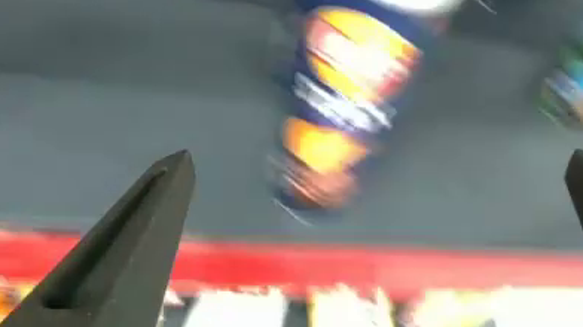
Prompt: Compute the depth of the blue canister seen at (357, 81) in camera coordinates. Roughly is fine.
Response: 26 centimeters

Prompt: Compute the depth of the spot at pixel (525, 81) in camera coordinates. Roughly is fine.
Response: 54 centimeters

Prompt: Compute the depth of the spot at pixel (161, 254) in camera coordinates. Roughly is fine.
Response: 10 centimeters

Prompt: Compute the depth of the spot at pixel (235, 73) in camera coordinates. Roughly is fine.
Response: 48 centimeters

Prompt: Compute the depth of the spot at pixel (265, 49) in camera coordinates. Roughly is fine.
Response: 50 centimeters

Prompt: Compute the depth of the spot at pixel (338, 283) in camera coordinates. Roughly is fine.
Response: 39 centimeters

